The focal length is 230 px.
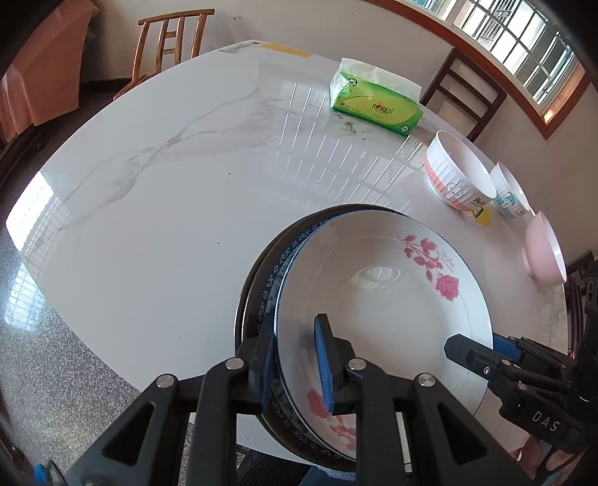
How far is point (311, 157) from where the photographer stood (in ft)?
0.737

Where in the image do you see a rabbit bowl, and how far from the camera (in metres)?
(458, 174), 0.194 metres

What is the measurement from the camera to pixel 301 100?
0.913 feet

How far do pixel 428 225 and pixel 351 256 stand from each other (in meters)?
0.141

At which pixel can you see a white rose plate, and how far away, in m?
[381, 299], 0.157 m

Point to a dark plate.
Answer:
[243,299]

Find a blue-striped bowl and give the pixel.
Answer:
[508, 194]

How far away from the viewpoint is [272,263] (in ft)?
0.405

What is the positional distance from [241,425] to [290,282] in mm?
101

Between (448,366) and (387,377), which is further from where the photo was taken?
(448,366)

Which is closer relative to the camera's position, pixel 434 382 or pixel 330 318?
pixel 434 382

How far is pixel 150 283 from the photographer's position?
0.140m

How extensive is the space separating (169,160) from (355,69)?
11.05 inches

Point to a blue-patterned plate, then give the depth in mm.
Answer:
(269, 292), 115 mm

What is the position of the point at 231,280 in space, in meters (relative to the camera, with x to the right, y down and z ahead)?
(-0.044, 0.015, 0.156)

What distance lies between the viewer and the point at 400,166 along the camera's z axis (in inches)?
10.23

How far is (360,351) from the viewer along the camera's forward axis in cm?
13.9

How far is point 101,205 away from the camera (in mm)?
152

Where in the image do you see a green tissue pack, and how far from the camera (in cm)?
(374,101), 25.0 cm

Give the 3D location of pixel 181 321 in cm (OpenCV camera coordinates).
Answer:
(-7.6, 4.2, 13.6)

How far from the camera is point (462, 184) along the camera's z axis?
198 mm

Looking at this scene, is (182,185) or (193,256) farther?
(182,185)

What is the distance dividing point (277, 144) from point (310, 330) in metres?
0.192
